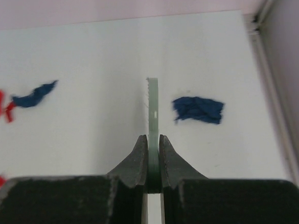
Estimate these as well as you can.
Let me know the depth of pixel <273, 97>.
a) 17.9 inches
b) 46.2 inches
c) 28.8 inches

a

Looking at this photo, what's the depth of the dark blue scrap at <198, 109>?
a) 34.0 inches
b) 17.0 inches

b

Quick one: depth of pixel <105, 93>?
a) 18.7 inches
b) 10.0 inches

a

